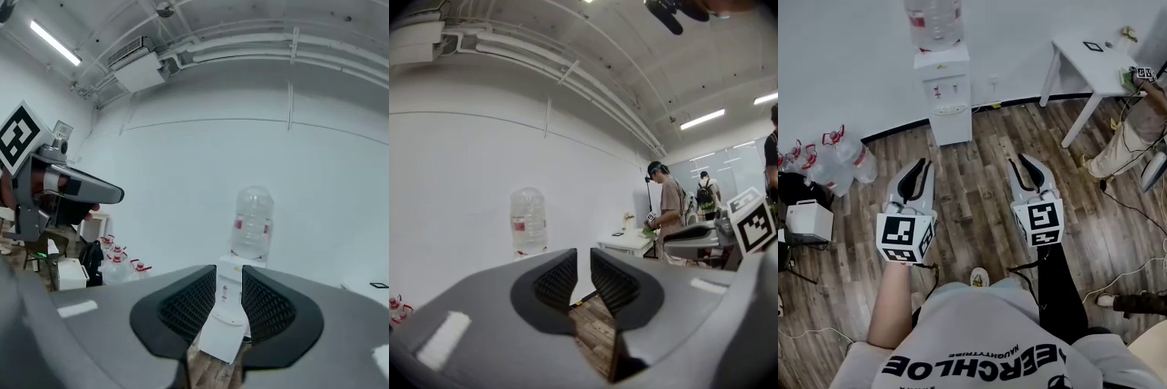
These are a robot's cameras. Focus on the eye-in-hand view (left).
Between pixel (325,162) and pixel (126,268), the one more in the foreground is pixel (325,162).
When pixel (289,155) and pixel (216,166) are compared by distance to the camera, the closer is pixel (289,155).
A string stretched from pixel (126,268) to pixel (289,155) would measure 1732 millimeters.
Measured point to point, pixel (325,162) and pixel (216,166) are 970 millimeters apart.
